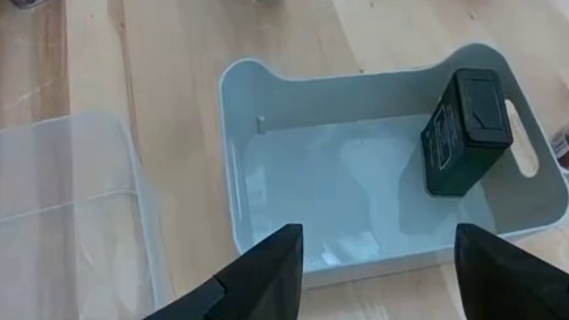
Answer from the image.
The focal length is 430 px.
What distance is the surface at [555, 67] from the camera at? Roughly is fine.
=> 376 mm
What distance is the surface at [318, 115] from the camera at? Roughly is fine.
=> 332 mm
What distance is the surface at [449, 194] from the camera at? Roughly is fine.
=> 309 mm
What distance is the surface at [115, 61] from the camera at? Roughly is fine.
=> 372 mm
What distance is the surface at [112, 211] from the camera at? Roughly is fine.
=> 311 mm
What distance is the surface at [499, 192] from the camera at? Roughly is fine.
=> 295 mm
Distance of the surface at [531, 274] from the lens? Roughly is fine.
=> 70 mm
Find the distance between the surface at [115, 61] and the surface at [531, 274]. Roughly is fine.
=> 367 mm
